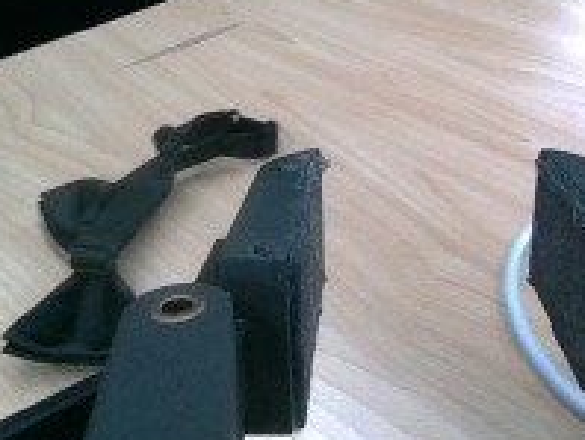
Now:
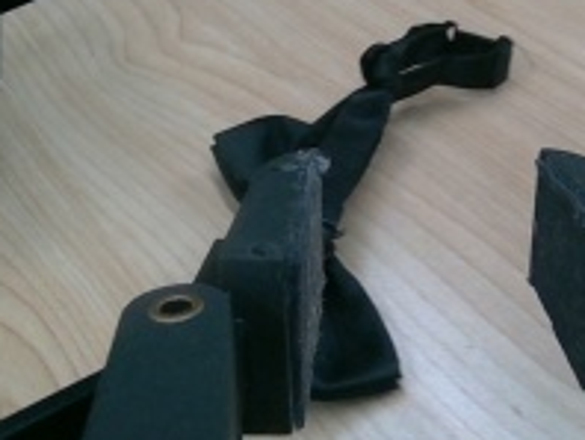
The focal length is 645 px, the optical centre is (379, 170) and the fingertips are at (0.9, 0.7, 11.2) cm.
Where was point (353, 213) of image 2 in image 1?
[143, 249]
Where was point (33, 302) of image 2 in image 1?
out of view
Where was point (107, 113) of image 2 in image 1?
out of view
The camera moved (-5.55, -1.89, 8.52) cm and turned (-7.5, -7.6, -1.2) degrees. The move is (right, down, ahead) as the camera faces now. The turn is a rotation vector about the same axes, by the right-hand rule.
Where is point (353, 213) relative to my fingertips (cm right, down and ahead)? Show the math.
Same point in image 1: (143, 249)
Lens distortion: small
Corrected for the turn = (143, 249) rotated by (7.5, 7.6, 1.2) degrees = (237, 159)
Disparity in x = 237 - 353 = -116 px
Pixels from centre = 237 - 379 = -142 px
Depth = (focal length · move right - pixels from centre · move ahead) / disparity = (645 · (-5.55) - (-142) · 8.52) / (-116) = (-3579.75 - (-1209.84)) / (-116) = -2369.91 / (-116) = 20.4 cm
Right of the camera = (x - centre x) · depth / focal length = (353 - 379) · 20.4 / 645 = -0.8 cm
Down from the camera = (y - centre y) · depth / focal length = (213 - 170) · 20.4 / 645 = 1.4 cm
From the fingertips = (right, down, depth) - fingertips = (-0.8, 1.4, 20.4) - (0.9, 0.7, 11.2) = (-1.7, 0.7, 9.2) cm
Between the fingers? no
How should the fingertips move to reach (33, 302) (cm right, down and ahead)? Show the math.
Same point in image 1: out of view, so can't triangulate
Depth ≈ 18.7 cm
Right of the camera = (x - centre x) · depth / focal length = (33 - 379) · 18.7 / 645 = -10.0 cm
Down from the camera = (y - centre y) · depth / focal length = (302 - 170) · 18.7 / 645 = 3.8 cm
From the fingertips = (right, down, depth) - fingertips = (-10.0, 3.8, 18.7) - (0.9, 0.7, 11.2) = (-10.9, 3.1, 7.5) cm
Between the fingers? no
